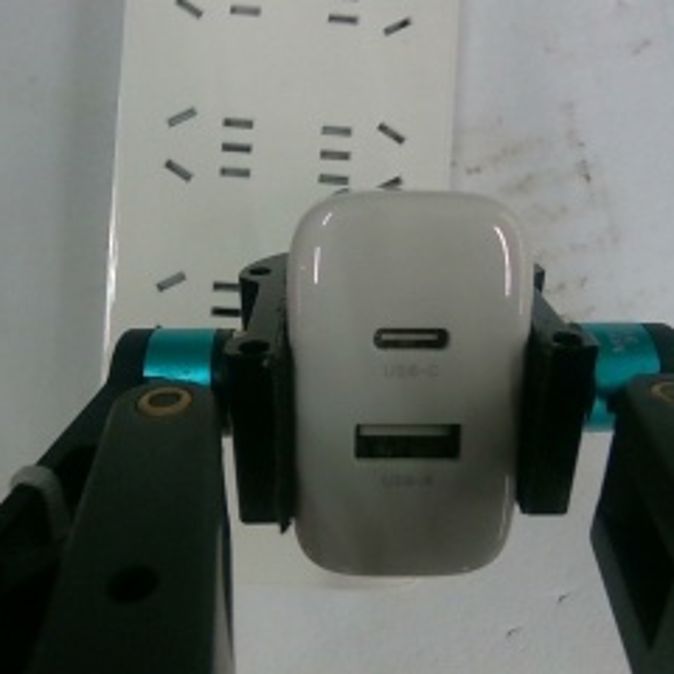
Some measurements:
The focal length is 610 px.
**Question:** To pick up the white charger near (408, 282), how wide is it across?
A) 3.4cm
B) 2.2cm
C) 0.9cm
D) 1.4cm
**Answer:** A)

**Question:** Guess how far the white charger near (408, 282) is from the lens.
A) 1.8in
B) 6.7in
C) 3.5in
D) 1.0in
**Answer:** C)

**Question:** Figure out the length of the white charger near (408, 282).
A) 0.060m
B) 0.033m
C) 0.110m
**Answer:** A)

